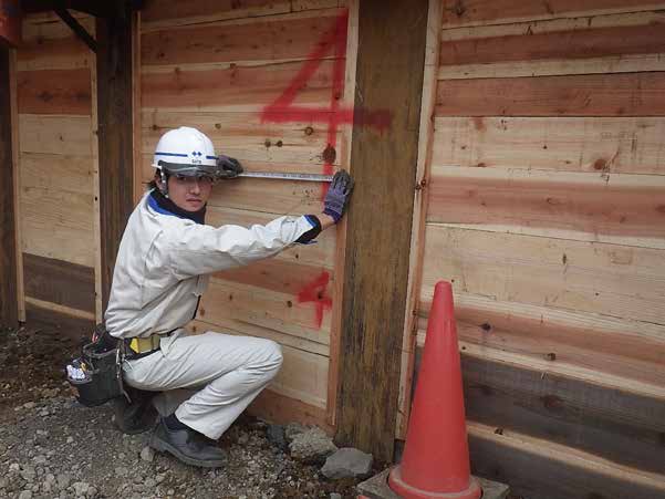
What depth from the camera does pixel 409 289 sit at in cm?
344

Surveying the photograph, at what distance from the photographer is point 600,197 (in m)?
2.86

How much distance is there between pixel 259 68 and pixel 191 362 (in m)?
1.92

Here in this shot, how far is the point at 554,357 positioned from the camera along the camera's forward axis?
121 inches

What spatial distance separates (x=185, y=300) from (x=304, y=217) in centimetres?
93

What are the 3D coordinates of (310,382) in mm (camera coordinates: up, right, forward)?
(-881, -147, 3979)

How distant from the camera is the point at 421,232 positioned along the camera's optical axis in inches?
132

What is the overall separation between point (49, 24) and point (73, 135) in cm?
99

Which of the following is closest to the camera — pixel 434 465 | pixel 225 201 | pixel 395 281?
pixel 434 465

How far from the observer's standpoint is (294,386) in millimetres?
4066

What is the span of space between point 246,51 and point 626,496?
3.39 m

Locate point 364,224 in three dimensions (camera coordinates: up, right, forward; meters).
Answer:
(0.15, 0.19, 3.55)

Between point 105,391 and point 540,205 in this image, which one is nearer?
point 540,205

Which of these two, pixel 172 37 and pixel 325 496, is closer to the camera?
pixel 325 496

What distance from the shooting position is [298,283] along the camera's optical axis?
3.93 meters

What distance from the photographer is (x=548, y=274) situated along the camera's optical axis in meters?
3.03

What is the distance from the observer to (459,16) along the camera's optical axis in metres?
3.12

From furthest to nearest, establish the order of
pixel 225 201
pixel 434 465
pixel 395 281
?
pixel 225 201
pixel 395 281
pixel 434 465

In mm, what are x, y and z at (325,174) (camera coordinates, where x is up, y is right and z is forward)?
(462, -41, 3680)

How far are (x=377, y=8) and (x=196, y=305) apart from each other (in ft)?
6.87

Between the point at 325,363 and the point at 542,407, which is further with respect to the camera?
the point at 325,363

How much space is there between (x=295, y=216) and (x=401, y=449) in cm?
158

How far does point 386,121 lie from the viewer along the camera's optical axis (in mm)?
3402
